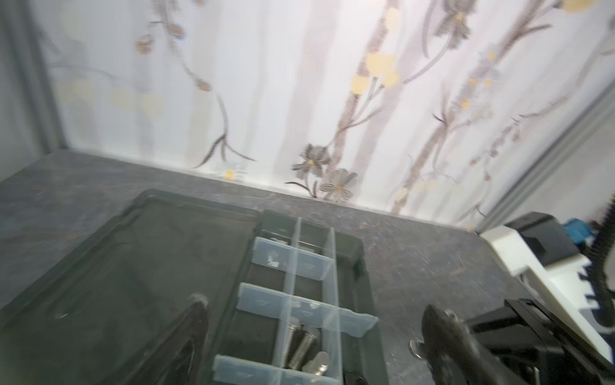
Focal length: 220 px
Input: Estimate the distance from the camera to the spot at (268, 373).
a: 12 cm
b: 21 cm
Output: b
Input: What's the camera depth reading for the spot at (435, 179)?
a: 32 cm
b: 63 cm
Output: b
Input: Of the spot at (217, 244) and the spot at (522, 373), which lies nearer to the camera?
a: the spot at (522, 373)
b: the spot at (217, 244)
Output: a
